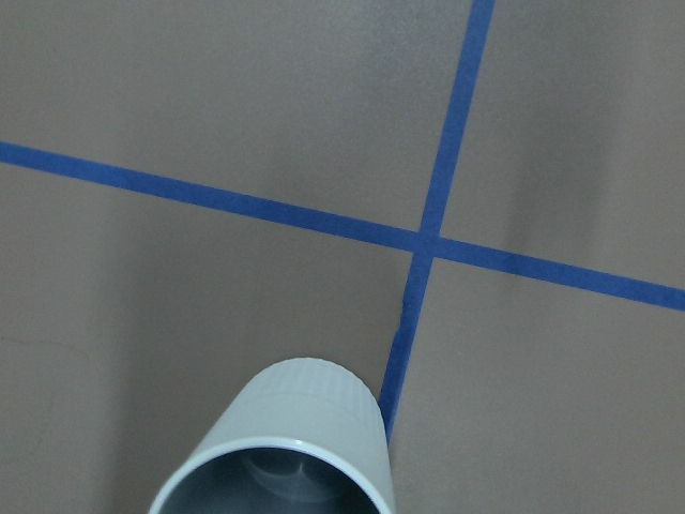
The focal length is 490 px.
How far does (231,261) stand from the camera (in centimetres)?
24.7

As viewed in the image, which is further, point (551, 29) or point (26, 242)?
point (26, 242)

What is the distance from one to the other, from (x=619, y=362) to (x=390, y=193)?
0.140 meters

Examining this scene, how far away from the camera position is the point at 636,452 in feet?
0.809

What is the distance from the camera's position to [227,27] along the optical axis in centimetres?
23.7

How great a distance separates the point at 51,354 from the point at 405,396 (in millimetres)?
183

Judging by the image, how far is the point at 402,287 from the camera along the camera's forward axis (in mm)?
244

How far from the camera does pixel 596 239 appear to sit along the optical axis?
0.238 meters

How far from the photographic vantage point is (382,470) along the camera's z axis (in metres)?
0.169

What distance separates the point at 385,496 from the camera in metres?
0.153

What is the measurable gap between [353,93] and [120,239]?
0.137 meters

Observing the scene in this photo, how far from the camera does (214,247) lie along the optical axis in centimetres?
24.7

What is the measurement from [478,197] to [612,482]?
15.9 centimetres

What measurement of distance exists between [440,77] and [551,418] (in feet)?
0.577

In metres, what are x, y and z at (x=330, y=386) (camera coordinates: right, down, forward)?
(-0.006, 0.056, 0.213)

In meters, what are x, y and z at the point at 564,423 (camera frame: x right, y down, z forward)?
(0.110, 0.084, 0.247)

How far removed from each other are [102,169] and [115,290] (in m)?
0.061

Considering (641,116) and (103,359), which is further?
(103,359)

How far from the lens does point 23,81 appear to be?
24.4cm

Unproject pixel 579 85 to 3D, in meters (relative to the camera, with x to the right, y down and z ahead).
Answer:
(0.111, -0.080, 0.232)
